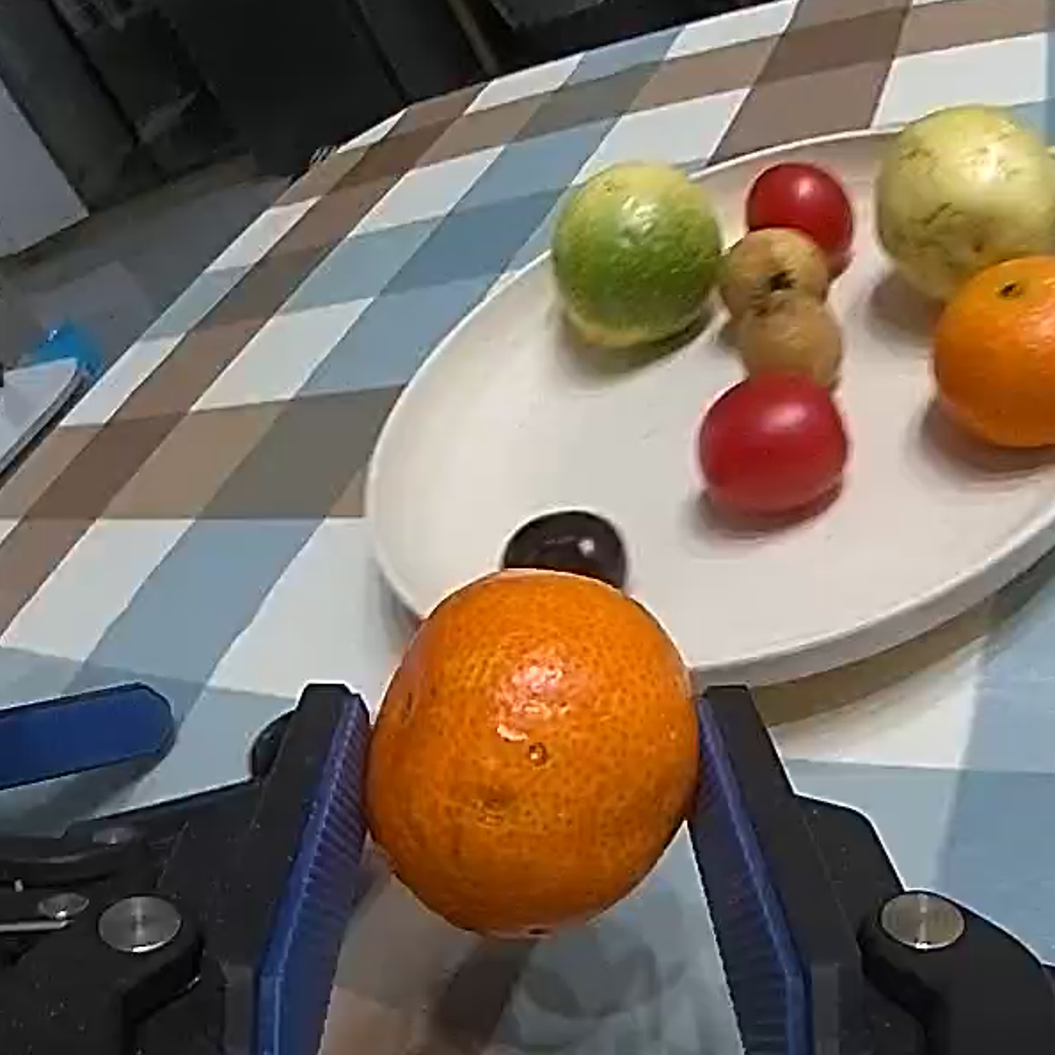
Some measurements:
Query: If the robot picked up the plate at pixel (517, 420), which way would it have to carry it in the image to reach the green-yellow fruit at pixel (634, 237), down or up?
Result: up
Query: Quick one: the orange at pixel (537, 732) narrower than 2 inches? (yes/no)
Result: yes
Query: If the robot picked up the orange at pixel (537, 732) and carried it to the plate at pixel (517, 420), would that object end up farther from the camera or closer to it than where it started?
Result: farther
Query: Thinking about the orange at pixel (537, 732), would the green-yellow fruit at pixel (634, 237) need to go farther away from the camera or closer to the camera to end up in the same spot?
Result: closer
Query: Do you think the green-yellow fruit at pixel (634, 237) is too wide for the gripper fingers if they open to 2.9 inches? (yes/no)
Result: no
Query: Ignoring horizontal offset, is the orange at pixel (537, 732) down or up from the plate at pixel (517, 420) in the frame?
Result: down
